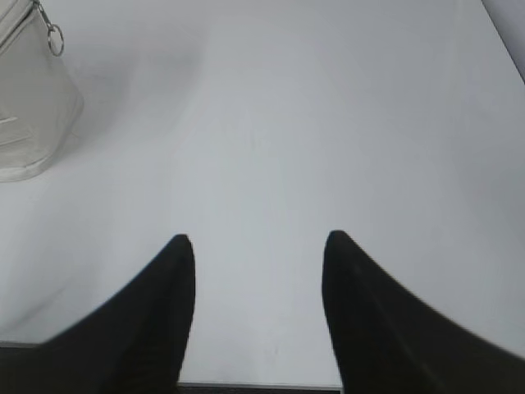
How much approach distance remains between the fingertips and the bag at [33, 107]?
28.0 cm along the approach axis.
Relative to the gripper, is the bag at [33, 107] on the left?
yep
